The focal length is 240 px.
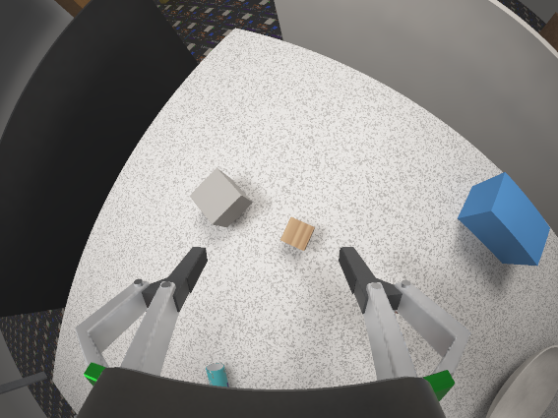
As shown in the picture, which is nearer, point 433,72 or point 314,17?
point 433,72

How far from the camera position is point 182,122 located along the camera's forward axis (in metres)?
0.271

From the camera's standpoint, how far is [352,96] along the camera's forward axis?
24.0 cm

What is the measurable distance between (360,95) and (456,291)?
0.781 ft

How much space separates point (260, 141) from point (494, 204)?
0.238 meters

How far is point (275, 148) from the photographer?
9.65 inches

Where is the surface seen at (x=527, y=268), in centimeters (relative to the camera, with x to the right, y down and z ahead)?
(31.1, 7.1, 17.3)

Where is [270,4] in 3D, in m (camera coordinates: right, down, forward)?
(-0.066, -1.673, 1.442)

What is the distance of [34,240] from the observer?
341 mm

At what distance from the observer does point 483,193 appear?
0.170 meters

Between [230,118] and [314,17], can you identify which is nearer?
[230,118]

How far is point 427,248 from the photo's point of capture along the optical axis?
0.670ft

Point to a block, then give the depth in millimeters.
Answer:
(297, 233), 206 millimeters

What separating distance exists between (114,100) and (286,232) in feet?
1.550

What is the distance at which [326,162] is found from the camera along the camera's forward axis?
23.4cm

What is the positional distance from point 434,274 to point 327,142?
17.7cm

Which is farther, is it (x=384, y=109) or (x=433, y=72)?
(x=433, y=72)

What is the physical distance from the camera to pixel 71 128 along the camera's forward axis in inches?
12.89
